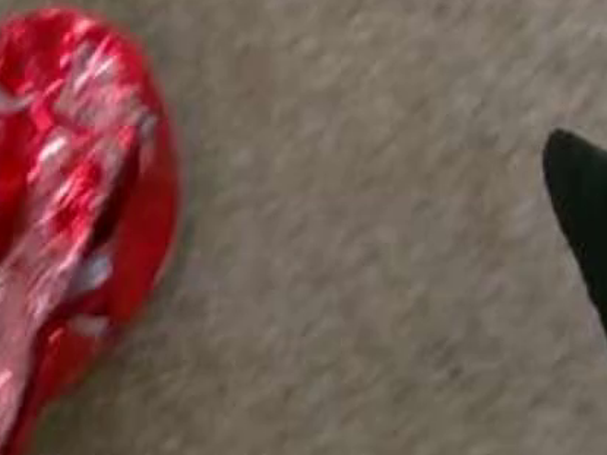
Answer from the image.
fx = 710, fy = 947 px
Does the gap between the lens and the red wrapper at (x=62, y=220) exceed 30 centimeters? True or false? false
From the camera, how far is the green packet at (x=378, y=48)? no green packet in view
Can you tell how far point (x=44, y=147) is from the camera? 14.0 centimeters
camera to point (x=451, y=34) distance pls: 16.6 centimeters
